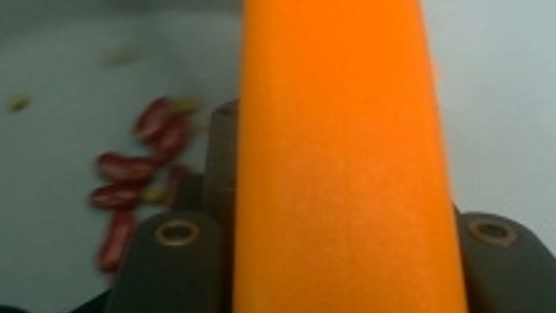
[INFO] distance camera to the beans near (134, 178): 17cm
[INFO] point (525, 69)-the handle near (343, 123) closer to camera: The handle near (343, 123)
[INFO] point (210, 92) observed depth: 18cm
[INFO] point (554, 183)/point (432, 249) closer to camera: Point (432, 249)
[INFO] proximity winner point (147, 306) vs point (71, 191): Point (147, 306)
